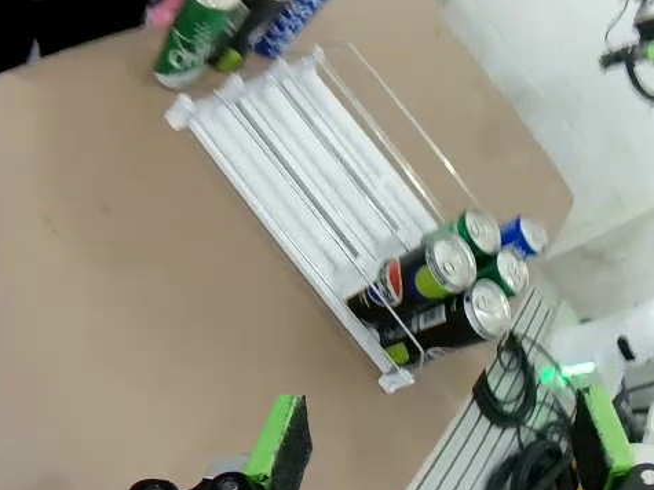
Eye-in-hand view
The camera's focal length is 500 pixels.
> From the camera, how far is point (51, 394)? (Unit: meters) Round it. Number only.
0.34
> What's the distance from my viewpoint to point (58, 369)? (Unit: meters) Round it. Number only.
0.35
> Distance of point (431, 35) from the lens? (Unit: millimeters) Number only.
879
